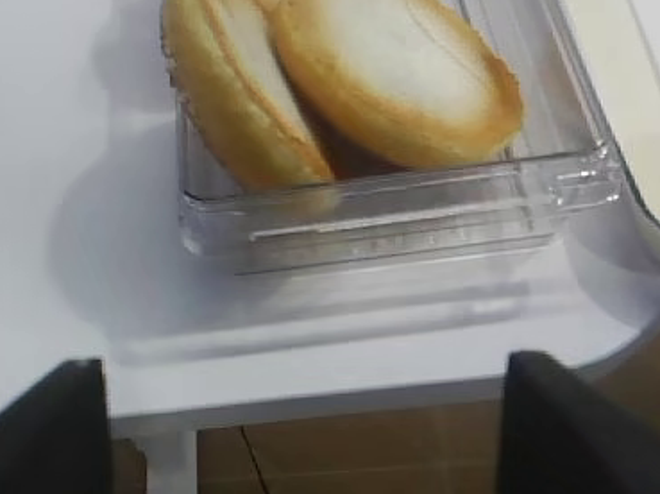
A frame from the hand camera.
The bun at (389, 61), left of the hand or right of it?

With respect to the fingers, the bun at (389, 61) is located on the right.

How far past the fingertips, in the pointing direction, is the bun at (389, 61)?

Measured along the approach axis, the fingertips are short of the bun at (389, 61) by 0.205 m.

